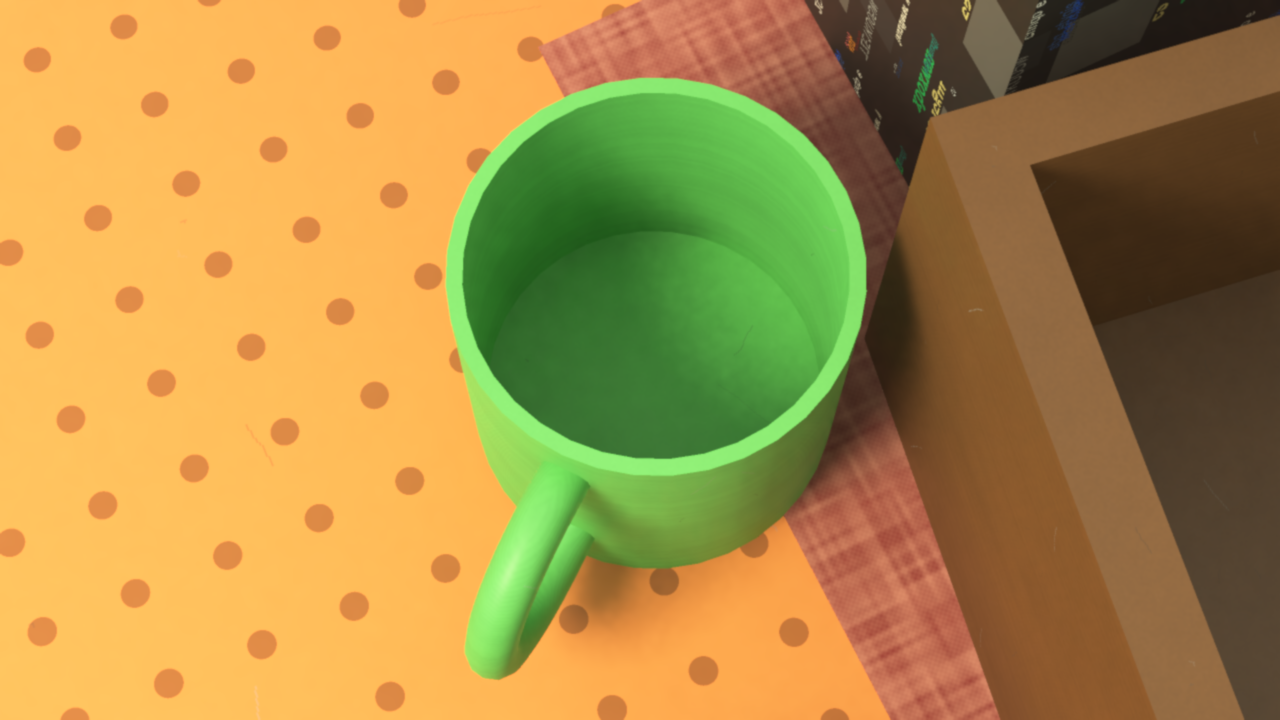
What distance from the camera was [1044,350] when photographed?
37.8cm

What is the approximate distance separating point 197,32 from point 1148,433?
224 millimetres

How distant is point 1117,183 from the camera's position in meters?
0.411

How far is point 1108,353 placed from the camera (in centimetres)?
50.0

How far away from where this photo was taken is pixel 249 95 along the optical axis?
52.1cm

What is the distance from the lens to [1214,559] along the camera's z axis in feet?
1.597

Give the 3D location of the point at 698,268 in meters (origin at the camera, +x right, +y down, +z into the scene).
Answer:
(0.012, -0.019, 0.504)

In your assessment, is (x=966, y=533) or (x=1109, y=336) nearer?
(x=966, y=533)

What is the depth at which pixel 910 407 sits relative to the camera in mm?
477

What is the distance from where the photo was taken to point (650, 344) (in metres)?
0.499

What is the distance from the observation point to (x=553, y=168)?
0.456 meters

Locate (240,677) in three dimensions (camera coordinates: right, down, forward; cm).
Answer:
(-8.1, 6.5, 48.3)

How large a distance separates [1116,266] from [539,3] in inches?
5.73

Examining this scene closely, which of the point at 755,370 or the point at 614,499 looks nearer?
the point at 614,499

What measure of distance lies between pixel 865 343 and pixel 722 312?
0.102 ft

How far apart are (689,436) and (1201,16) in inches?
5.28

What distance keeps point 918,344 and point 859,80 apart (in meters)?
0.084

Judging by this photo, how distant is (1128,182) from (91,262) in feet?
0.737

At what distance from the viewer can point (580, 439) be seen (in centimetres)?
49.3

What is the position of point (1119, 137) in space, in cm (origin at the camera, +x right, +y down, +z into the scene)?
(7.8, -3.6, 38.8)

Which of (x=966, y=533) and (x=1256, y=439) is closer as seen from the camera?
(x=966, y=533)
